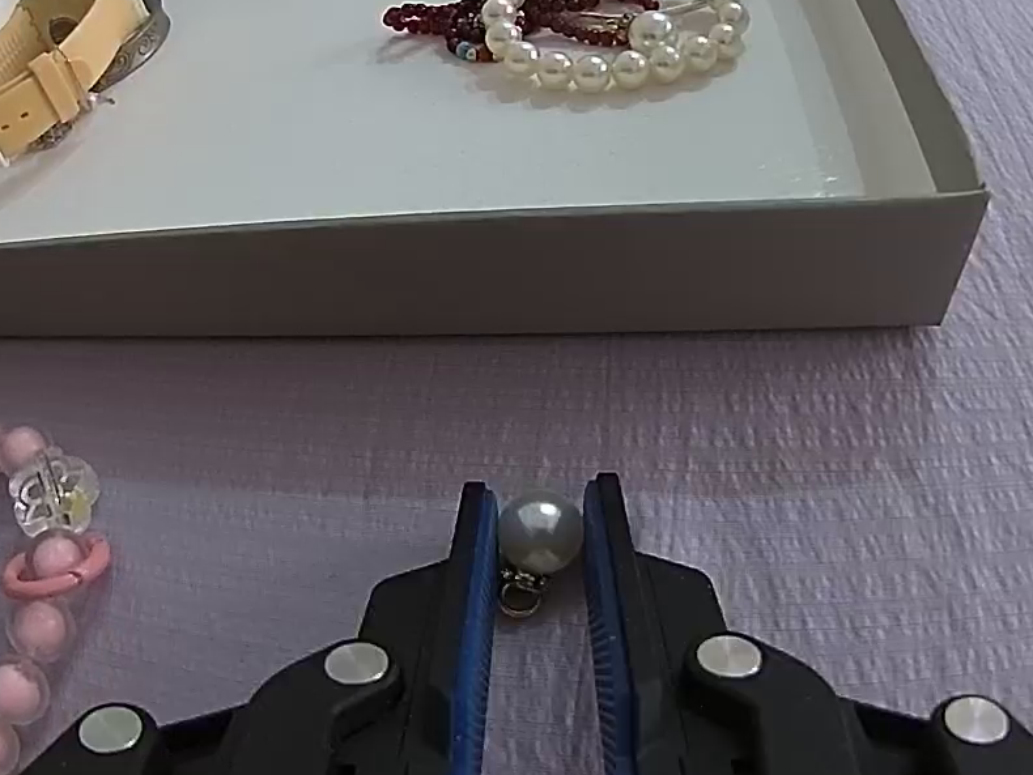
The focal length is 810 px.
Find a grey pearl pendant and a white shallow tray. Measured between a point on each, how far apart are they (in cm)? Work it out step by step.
Grey pearl pendant: pixel (539, 526), depth ≈ 12.1 cm
White shallow tray: pixel (298, 165), depth ≈ 19.4 cm
Difference across the image ≈ 9.2 cm
Depth difference = 19.4 − 12.1 = 7.3 cm
Total distance = √(difference across the image² + depth difference²) = √(9.2² + 7.3²) = 11.7 cm
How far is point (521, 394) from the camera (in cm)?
14.5
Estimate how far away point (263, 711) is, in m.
0.069
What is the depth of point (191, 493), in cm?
13.8
